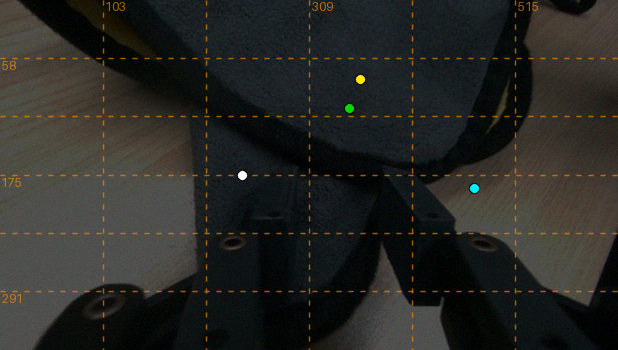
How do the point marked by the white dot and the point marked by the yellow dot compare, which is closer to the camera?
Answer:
the point marked by the white dot
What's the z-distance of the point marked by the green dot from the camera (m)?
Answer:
about 0.116 metres
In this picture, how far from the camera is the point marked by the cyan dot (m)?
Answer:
about 0.142 metres
